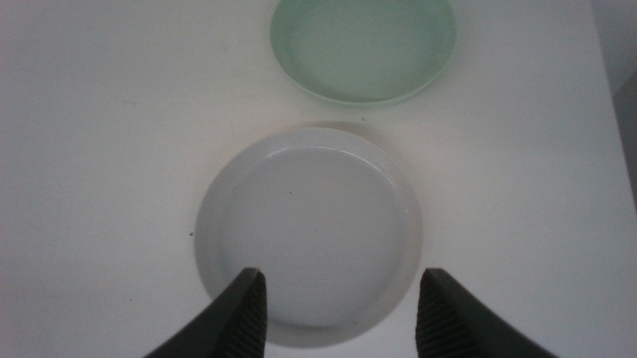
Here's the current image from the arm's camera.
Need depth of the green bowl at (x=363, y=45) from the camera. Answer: The green bowl at (x=363, y=45) is at a depth of 455 millimetres.
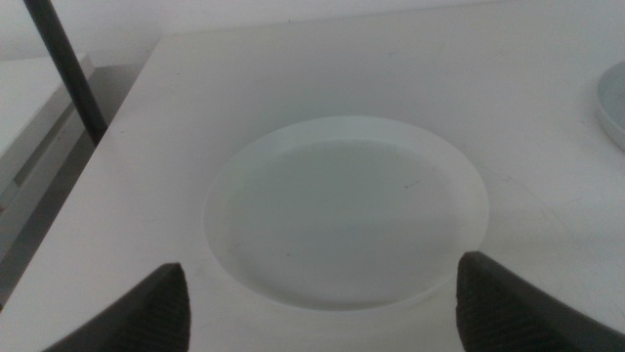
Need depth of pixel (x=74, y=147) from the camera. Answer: Pixel (x=74, y=147) is at a depth of 525 millimetres.
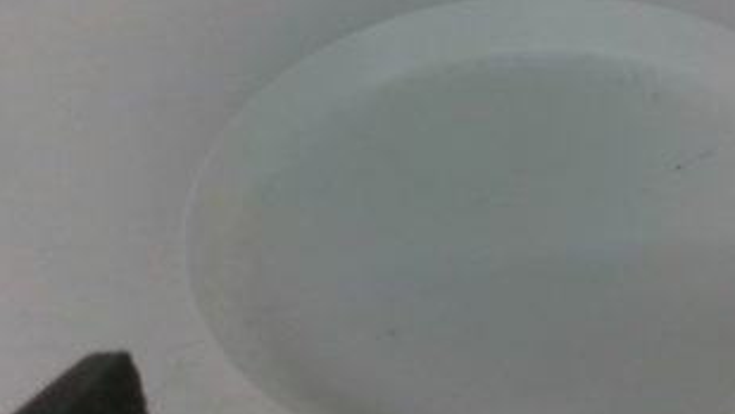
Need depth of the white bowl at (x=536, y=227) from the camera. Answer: The white bowl at (x=536, y=227) is at a depth of 304 millimetres.
